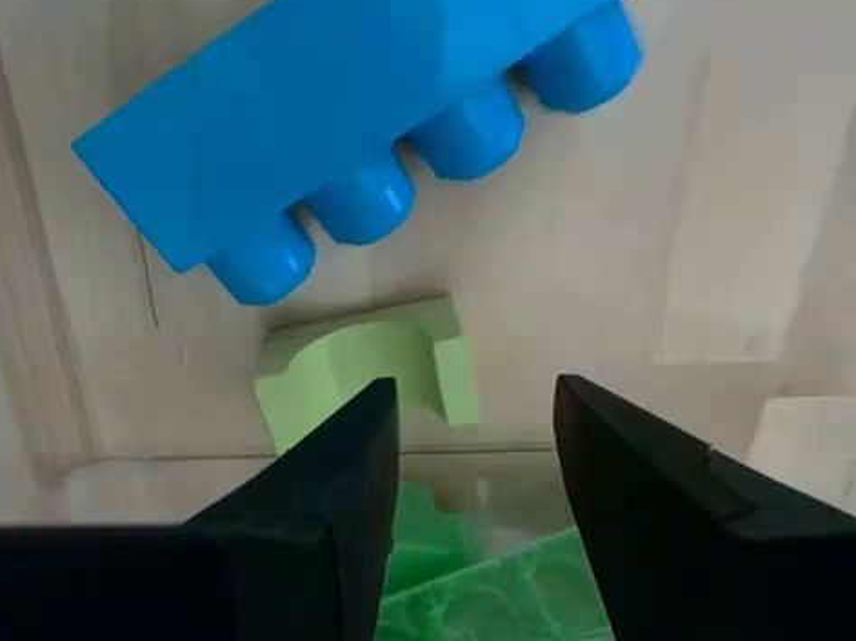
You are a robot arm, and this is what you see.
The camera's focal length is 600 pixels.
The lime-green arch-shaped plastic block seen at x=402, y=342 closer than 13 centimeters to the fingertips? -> yes
